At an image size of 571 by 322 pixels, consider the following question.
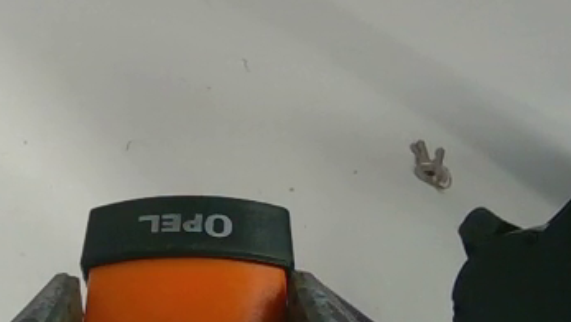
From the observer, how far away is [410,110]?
62.7 cm

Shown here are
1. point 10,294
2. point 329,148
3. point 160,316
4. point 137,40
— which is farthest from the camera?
point 137,40

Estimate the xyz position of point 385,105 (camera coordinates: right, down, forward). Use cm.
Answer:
(8.3, -4.6, 62.6)

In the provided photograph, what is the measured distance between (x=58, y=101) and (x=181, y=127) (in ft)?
0.344

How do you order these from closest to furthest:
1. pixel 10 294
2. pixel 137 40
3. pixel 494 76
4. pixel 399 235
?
pixel 10 294 → pixel 399 235 → pixel 137 40 → pixel 494 76

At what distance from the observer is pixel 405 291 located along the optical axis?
0.515 meters

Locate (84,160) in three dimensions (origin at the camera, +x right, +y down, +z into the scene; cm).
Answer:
(-15.7, -0.1, 54.0)

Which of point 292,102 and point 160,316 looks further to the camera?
point 292,102

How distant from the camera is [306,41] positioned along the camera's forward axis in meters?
0.662

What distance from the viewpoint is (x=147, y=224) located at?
5.74 inches

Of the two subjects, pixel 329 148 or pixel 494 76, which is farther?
pixel 494 76

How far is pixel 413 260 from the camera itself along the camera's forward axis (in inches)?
21.00

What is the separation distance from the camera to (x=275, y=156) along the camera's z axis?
0.572m

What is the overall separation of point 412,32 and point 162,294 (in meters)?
0.591

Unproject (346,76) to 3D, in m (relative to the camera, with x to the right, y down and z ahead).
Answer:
(0.051, -0.074, 0.641)

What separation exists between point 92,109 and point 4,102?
73 mm

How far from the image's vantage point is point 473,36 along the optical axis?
0.701 metres

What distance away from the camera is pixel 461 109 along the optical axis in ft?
2.093

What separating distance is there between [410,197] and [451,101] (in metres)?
0.119

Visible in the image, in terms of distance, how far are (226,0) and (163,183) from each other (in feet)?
0.732

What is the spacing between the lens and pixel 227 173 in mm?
554

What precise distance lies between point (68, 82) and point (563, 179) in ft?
1.361

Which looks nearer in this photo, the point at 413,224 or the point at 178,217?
the point at 178,217
